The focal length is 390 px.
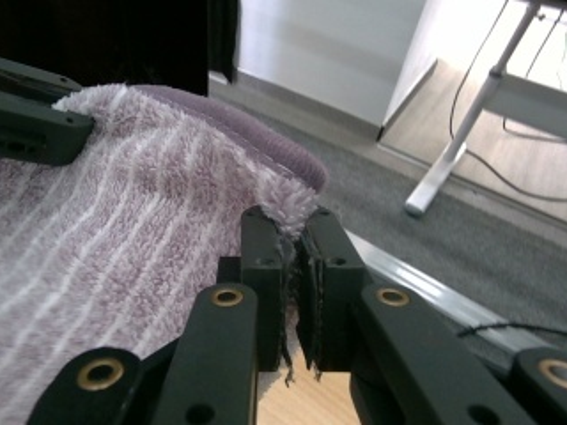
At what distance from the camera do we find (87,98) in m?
0.152

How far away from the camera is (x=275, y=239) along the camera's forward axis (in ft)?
0.301

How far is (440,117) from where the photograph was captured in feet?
5.975

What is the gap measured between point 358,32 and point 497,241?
0.866m

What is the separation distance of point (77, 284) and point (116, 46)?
1.415 m

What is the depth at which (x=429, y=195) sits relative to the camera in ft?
4.631

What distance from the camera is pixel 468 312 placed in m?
1.157

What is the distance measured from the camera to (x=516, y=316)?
118.0 centimetres

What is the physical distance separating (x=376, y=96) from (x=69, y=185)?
148.8 cm

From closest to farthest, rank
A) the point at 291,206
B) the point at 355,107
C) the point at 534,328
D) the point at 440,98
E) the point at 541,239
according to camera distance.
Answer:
the point at 291,206 → the point at 534,328 → the point at 541,239 → the point at 355,107 → the point at 440,98

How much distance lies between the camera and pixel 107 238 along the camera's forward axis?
6.22 inches

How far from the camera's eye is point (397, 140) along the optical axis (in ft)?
5.466

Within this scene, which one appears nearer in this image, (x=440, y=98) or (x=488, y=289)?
(x=488, y=289)

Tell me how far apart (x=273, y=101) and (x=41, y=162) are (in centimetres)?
167.6

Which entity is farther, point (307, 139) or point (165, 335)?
point (307, 139)

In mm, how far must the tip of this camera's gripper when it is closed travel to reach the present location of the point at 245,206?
24

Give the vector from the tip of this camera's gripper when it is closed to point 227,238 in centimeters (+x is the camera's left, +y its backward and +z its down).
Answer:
(1.9, -2.2, 0.3)

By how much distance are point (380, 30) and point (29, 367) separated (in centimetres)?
145.3

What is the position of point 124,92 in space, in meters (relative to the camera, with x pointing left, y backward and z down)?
(0.066, -0.154, -0.050)

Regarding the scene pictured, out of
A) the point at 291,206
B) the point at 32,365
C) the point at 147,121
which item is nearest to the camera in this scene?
the point at 291,206

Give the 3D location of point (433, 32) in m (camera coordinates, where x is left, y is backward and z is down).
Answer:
(-0.585, -1.563, -0.709)

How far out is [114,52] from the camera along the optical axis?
132.9 cm

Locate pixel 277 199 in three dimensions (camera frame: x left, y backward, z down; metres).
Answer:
(0.002, -0.114, -0.004)

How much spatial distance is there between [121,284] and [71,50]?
137.7 cm

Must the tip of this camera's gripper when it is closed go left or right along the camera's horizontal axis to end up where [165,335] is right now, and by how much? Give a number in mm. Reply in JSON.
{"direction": "left", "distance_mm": 41}

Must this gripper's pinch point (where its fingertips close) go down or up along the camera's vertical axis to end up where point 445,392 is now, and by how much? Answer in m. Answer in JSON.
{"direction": "down", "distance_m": 0.017}

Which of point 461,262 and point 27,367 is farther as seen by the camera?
point 461,262
